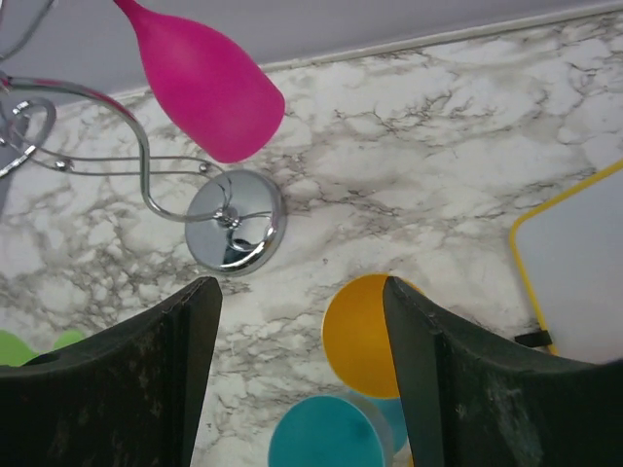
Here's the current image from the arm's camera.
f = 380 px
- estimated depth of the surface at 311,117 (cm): 52.8
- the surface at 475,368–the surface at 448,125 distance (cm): 44.4
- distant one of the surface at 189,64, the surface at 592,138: surface at 592,138
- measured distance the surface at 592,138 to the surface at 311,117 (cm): 33.1
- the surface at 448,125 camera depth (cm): 45.7
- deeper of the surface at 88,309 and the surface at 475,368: surface at 88,309
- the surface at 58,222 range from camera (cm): 64.8
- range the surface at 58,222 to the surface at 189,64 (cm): 53.9
